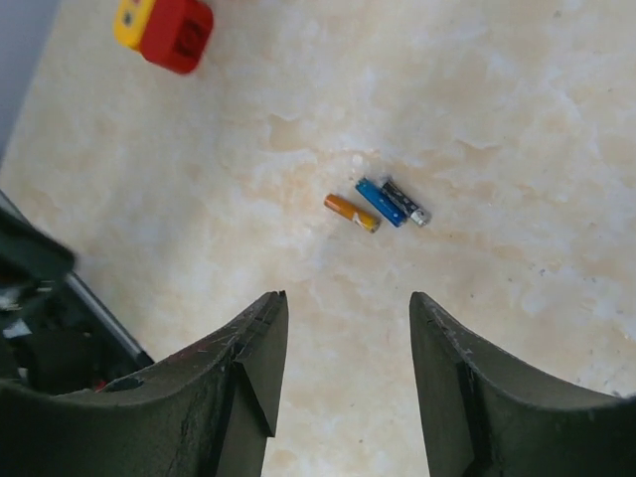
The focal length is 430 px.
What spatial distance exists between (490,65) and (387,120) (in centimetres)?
7.5

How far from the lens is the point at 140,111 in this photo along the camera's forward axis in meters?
0.418

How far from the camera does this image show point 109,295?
44.0 centimetres

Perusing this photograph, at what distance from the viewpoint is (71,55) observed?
46.8 cm

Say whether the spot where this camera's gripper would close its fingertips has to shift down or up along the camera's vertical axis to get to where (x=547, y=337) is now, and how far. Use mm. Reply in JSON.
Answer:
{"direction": "down", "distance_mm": 39}

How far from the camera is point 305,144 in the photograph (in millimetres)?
331

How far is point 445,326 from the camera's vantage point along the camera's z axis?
10.6cm

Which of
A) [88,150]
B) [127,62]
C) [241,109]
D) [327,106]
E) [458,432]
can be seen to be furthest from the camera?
[88,150]

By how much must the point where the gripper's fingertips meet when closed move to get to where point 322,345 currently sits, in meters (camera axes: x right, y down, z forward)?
(-0.006, 0.059, 0.176)

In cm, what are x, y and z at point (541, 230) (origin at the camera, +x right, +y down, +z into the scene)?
(13.6, -0.5, 25.0)

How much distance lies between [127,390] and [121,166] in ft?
1.329

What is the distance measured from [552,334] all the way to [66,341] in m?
0.407

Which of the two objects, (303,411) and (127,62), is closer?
(303,411)

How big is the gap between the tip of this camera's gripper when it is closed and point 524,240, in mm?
159

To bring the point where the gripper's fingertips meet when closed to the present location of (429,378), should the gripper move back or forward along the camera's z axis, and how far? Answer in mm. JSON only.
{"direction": "back", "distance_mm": 41}

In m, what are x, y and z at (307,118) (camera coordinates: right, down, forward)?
(-0.007, -0.091, 0.330)

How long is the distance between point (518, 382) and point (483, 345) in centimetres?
2.1

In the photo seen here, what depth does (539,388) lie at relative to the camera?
0.068 metres

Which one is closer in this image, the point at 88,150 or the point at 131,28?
the point at 131,28

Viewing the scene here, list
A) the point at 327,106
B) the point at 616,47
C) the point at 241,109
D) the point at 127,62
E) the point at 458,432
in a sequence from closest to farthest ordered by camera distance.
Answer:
1. the point at 458,432
2. the point at 616,47
3. the point at 327,106
4. the point at 241,109
5. the point at 127,62

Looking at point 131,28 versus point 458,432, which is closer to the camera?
point 458,432

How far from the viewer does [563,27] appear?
243 millimetres

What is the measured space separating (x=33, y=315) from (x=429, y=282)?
42.6cm

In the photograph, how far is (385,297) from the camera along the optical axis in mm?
300

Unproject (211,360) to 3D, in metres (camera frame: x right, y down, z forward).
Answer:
(-0.021, 0.024, 0.088)

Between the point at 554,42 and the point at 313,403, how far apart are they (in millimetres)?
296

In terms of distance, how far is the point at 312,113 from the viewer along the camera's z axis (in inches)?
12.91
